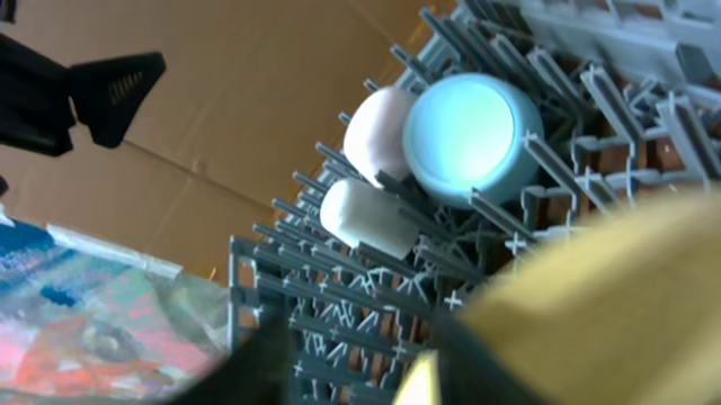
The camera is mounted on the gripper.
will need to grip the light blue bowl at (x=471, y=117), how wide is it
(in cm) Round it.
About 10 cm, judging by the image.

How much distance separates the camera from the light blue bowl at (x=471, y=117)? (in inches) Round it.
I'd say 11 in.

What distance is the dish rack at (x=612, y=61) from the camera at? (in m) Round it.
0.29 m, roughly.

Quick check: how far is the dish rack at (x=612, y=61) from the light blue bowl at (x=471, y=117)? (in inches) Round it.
Around 5 in.

